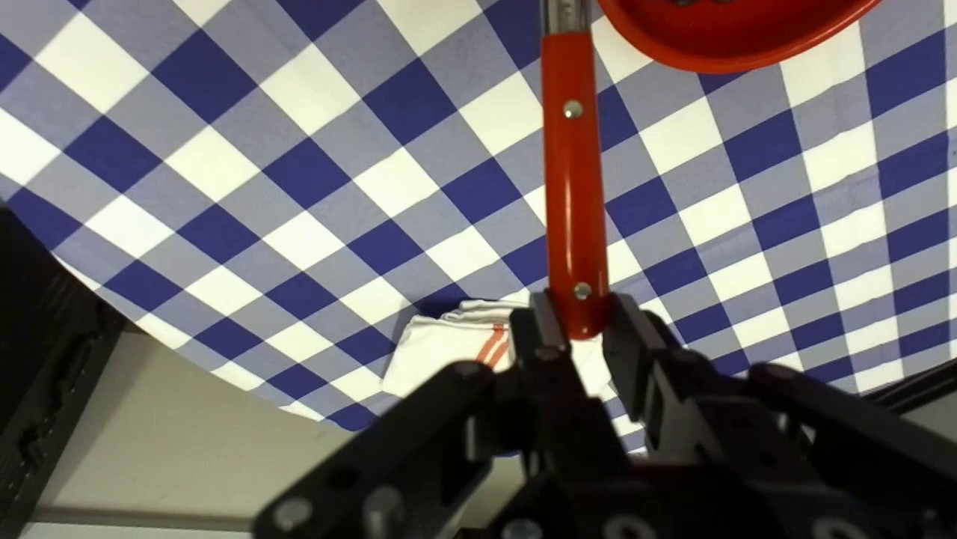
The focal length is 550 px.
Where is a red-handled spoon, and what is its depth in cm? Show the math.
Pixel: (573, 172)
Edge pixels: (544, 171), (600, 168)
Size in pixels = √((600 - 544)² + (171 - 168)²) = 56 px
True size ≈ 1.6 cm
Distance from the camera = focal length · true size / size in pixels = 550 · 1.6 / 56 = 15.7 cm
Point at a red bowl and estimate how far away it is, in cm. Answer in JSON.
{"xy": [725, 55], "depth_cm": 27.1}
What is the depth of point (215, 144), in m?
0.342
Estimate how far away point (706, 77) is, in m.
0.331
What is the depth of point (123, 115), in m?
0.326
